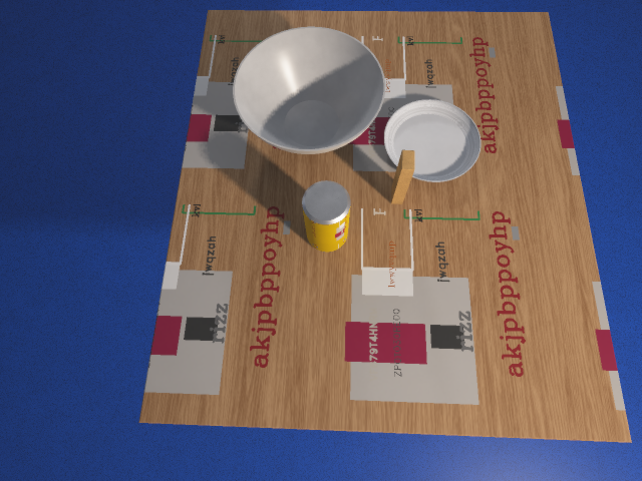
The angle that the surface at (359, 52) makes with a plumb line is 22°.
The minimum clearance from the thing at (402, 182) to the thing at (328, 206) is 8.5 cm.
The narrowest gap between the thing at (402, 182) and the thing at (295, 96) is 6.4 cm.
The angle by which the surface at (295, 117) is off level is 0°.
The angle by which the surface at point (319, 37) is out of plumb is 23°.
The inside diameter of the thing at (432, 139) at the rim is 16.0 cm.
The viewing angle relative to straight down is 20°.
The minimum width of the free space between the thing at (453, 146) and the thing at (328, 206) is 12.8 cm.
